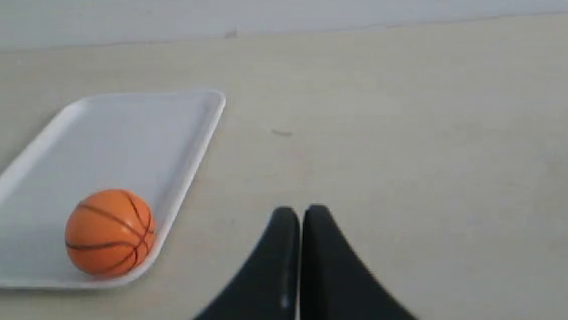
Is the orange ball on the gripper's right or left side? left
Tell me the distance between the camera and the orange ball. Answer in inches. 13.5
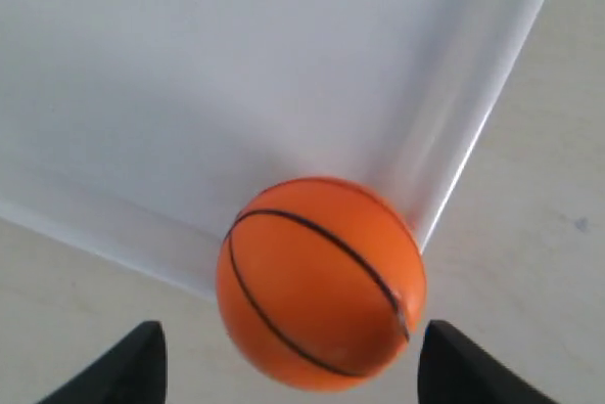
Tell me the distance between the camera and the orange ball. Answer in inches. 4.8
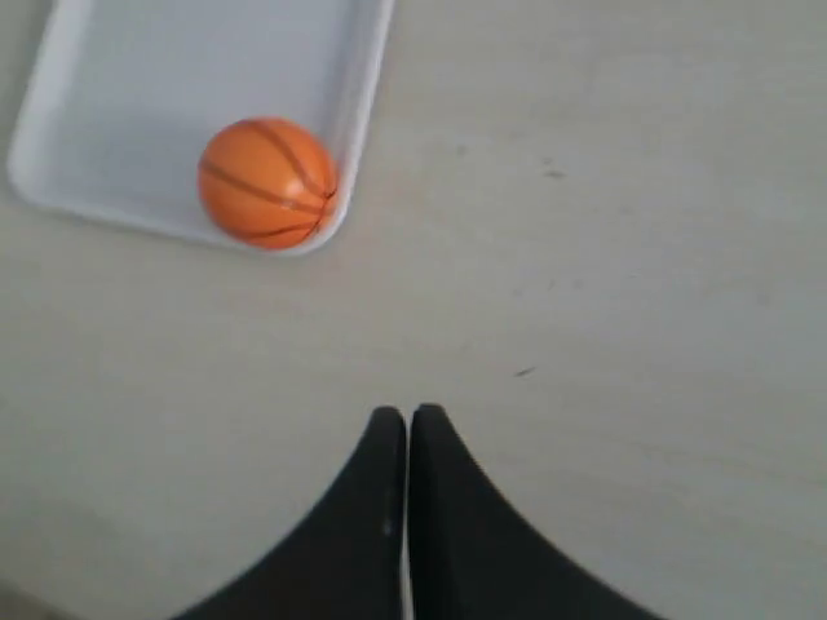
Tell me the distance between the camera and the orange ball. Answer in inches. 10.3
